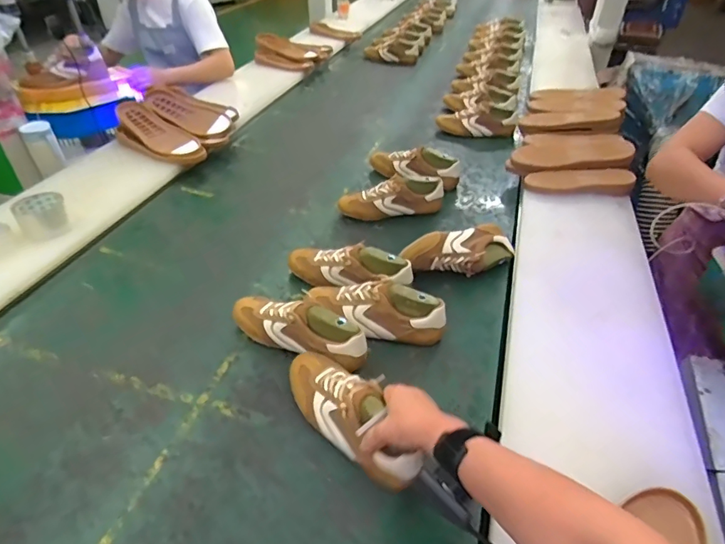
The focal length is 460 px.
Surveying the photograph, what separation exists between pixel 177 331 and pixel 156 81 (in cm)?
115.3

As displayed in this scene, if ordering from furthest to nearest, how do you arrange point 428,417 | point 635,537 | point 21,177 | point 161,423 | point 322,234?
point 21,177 → point 322,234 → point 161,423 → point 428,417 → point 635,537

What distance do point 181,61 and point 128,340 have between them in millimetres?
1401

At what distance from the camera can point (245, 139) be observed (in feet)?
4.70

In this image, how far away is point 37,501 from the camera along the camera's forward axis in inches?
23.10

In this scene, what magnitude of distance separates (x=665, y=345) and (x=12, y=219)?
119.7cm

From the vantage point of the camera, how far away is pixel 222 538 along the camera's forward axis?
0.55 m

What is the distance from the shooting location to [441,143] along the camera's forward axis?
1.47m

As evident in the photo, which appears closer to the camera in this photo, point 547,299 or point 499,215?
point 547,299

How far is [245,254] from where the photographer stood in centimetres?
98.2

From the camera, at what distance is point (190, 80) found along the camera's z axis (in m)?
1.64

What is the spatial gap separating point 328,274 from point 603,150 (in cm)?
86.5

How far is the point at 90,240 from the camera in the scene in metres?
0.99

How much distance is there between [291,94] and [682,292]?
145.9 centimetres

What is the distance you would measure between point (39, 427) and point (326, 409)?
1.375ft

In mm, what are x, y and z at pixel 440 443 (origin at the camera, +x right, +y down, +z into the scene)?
(81, 177, 477)

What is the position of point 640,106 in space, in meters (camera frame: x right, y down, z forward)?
(0.916, -0.547, 1.527)

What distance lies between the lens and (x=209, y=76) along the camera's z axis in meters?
1.67

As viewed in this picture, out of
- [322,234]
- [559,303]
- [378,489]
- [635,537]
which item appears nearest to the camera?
[635,537]

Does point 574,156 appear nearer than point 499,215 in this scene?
No

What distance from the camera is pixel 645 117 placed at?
150.6cm

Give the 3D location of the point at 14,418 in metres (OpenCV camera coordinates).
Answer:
(-0.509, 0.215, 0.677)
